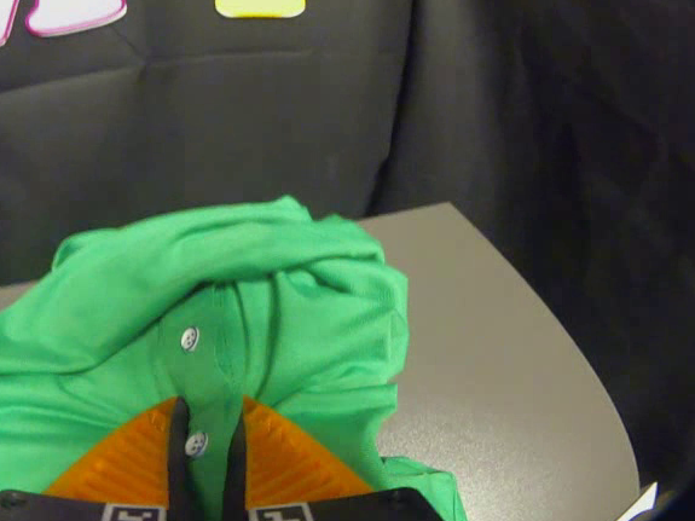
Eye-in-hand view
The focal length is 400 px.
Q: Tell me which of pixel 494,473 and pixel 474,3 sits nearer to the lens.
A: Going with pixel 494,473.
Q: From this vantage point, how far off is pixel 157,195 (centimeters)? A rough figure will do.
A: Around 61 cm.
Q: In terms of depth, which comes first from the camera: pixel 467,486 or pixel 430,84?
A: Pixel 467,486 is closest.
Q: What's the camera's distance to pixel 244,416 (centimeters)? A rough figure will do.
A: It's about 12 cm away.
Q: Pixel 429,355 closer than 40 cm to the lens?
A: yes
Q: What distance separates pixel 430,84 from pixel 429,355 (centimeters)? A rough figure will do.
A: That's roughly 66 cm.
